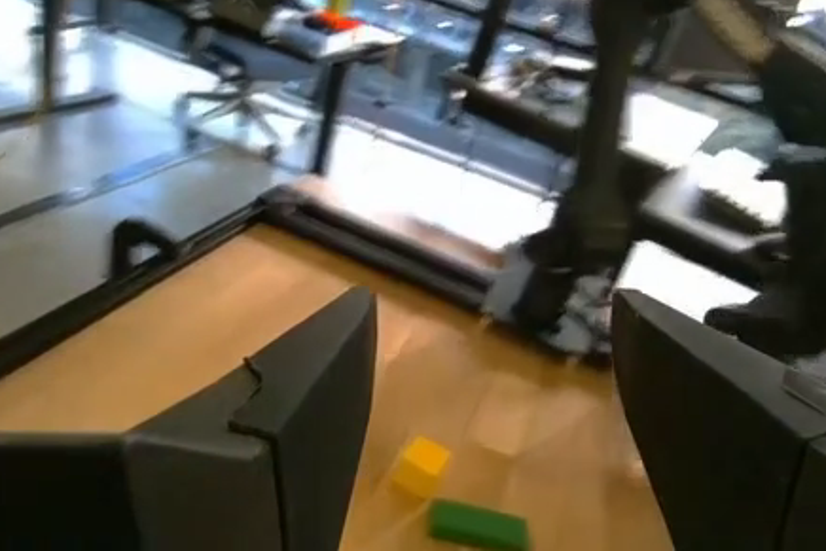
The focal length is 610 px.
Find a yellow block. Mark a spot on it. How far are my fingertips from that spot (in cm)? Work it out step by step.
Where the fingertips would meet: pixel (492, 322), depth ≈ 11.0 cm
Yellow block: pixel (423, 457), depth ≈ 47.9 cm
Ahead = object depth - fingertip depth = 47.9 - 11.0 = 36.9 cm
Right of the fingertips ≈ -2.0 cm
Down from the fingertips ≈ 17.0 cm
Distance = √(ahead² + right² + down²) = √(36.9² + (-2.0)² + 17.0²) = 40.7 cm
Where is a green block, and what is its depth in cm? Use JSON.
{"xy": [465, 523], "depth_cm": 45.1}
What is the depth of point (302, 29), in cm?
203.7
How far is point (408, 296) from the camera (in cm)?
72.8
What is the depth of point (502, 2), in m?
1.167
